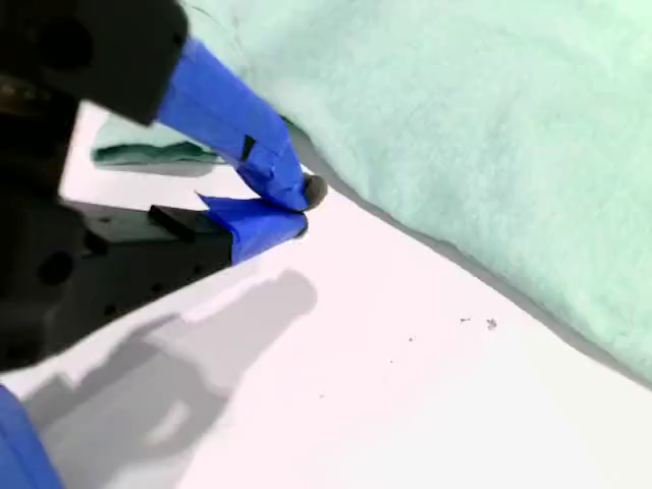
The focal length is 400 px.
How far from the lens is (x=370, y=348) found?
123 mm

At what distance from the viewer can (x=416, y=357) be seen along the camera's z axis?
0.120 m

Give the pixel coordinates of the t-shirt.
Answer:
[489,122]

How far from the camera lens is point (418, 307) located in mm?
127

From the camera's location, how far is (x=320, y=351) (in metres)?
0.125

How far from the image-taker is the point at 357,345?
12.4 centimetres
